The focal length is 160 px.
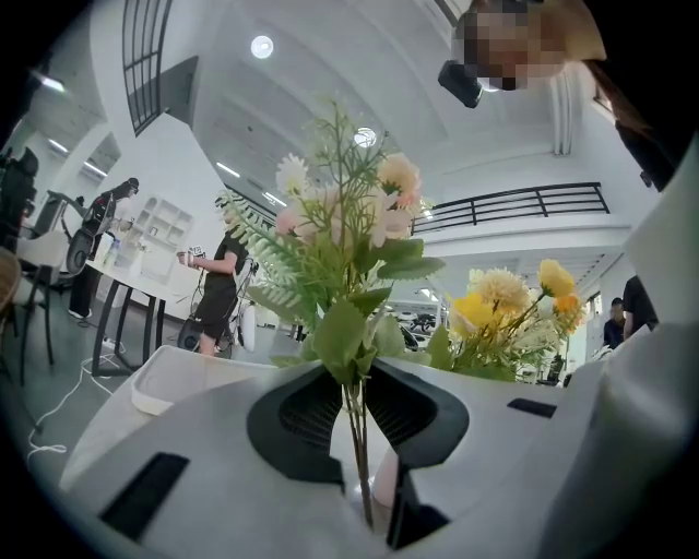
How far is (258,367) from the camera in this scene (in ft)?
1.260
